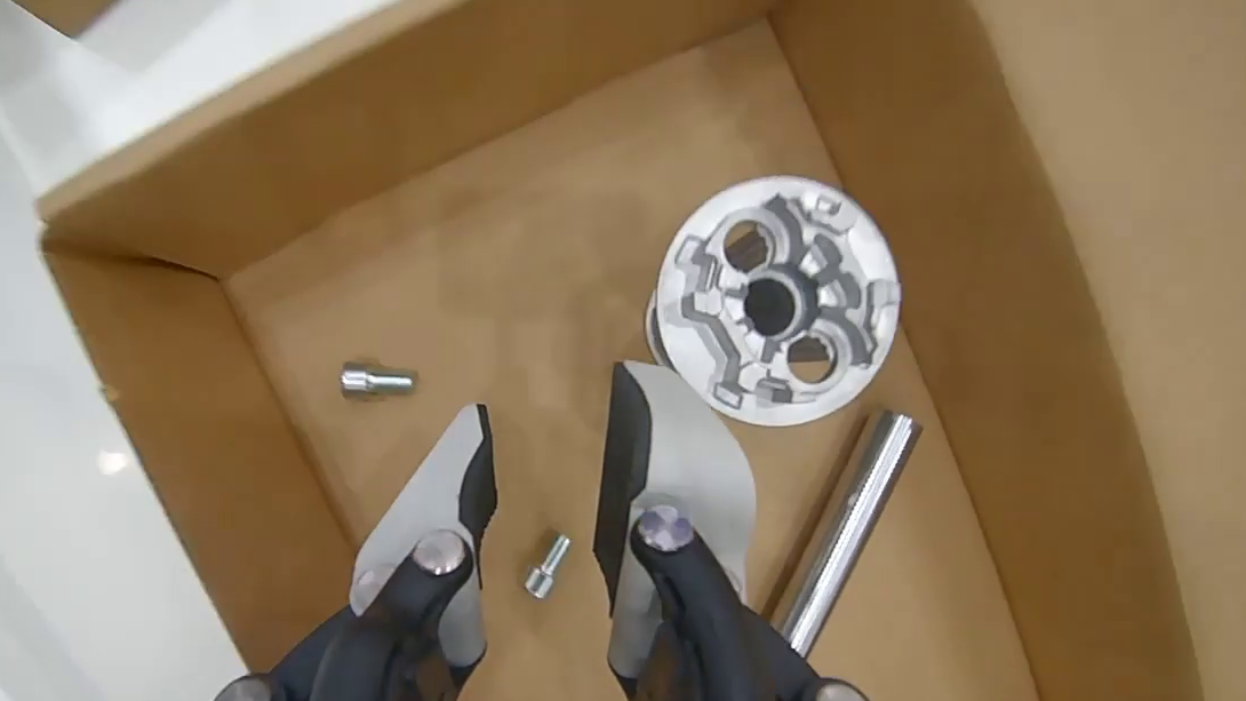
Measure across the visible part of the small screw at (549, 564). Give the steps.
Real size ~ 2.2 cm
Edges: (532, 595), (566, 535)
Size in pixels = sqrt((566 - 532)**2 + (595 - 535)**2) = 69 px
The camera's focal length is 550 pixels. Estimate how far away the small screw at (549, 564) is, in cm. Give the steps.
Distance = focal length * real size / size in pixels = 550 * 2.2 / 69 = 17.5 cm
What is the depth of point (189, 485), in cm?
12.7
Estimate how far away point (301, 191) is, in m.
0.151
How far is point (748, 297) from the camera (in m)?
0.127
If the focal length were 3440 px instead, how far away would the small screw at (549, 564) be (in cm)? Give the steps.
Distance = focal length * real size / size in pixels = 3440 * 2.2 / 69 = 109.7 cm
